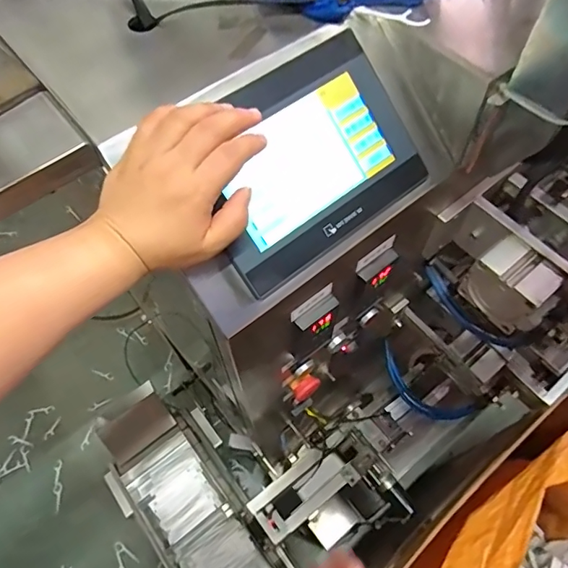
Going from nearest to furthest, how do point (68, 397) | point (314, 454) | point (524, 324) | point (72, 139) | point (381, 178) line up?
point (72, 139)
point (381, 178)
point (524, 324)
point (314, 454)
point (68, 397)

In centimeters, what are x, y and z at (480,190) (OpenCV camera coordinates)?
(22.1, -10.6, 54.3)

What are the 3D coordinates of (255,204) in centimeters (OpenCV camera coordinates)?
(-2.3, -6.3, 38.2)

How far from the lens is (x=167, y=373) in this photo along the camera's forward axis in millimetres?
1341

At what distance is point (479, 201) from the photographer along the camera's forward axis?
53.6 cm

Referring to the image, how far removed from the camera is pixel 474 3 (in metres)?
0.435

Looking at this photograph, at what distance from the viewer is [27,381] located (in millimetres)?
1300

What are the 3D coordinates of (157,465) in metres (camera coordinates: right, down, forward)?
(-0.243, 0.347, 0.923)

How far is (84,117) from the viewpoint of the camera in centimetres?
36.9

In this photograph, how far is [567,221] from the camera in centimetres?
54.7

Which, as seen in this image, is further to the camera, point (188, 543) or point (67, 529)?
point (67, 529)

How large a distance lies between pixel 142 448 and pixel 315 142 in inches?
29.39

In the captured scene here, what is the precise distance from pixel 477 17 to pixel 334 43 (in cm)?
14.1

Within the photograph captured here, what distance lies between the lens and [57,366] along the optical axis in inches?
51.78

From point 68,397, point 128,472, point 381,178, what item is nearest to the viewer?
point 381,178

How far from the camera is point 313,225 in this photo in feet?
1.323

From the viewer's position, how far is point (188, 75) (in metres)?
0.377

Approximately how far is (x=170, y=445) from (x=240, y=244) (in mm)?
682

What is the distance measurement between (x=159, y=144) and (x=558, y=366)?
68.6cm

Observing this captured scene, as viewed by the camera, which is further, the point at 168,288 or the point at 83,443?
the point at 168,288

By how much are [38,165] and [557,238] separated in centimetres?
53.5

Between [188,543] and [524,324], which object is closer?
[524,324]

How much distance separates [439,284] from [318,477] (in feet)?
1.276
